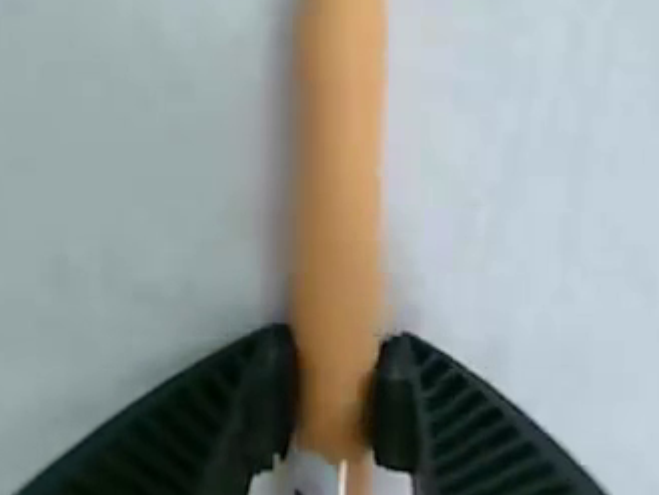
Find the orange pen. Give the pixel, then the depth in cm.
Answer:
(337, 129), 11.8 cm

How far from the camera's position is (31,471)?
0.13 metres

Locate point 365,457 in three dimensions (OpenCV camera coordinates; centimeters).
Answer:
(0.5, 2.9, 12.6)

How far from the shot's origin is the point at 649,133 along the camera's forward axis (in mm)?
119

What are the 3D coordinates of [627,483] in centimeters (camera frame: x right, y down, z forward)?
(4.3, 3.4, 13.3)

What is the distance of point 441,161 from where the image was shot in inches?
4.75

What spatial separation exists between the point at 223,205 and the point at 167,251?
0.01 meters

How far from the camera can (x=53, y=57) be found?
0.377ft

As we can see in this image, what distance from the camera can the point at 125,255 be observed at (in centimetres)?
12.3

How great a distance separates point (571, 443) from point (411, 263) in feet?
0.12

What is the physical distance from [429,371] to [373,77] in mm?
39

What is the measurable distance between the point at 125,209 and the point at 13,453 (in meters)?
0.04

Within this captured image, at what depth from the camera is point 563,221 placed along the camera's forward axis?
0.12 meters

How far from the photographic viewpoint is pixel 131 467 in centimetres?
10.0

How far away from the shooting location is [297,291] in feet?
0.41
